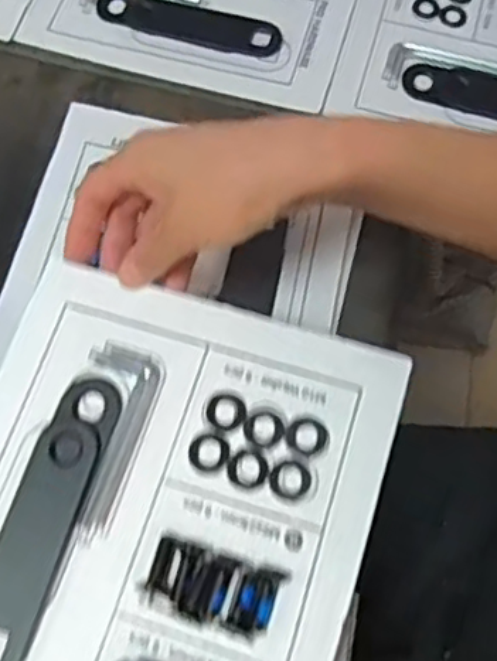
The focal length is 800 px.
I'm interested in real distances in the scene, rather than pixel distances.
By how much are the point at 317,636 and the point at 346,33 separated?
0.39 meters

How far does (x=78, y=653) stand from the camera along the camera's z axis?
35.5cm

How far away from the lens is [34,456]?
380 millimetres

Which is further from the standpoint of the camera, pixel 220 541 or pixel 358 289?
pixel 358 289

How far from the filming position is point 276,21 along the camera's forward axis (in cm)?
54.8

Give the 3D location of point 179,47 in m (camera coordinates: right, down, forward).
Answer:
(-0.048, -0.200, 0.541)

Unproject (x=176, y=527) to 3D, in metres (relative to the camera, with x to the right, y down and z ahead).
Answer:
(-0.032, 0.086, 0.370)

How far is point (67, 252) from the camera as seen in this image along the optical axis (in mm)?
410

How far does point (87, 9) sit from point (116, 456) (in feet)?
1.12

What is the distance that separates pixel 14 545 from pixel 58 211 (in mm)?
206

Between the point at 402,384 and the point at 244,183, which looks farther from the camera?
the point at 402,384

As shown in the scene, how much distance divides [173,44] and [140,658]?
388 mm

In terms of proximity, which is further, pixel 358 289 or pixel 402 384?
pixel 358 289

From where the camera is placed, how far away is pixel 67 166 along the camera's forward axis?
49.2 cm

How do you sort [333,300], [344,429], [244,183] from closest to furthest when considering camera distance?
[244,183], [344,429], [333,300]

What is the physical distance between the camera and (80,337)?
401mm

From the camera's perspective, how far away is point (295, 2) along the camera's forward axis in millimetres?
554

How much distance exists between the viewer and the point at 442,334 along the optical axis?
119.9cm

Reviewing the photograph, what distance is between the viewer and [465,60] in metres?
0.53

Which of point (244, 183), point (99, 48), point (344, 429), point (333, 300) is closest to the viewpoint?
point (244, 183)

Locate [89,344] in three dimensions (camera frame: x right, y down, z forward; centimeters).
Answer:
(-7.8, 0.5, 39.9)

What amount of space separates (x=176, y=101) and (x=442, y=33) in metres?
0.20
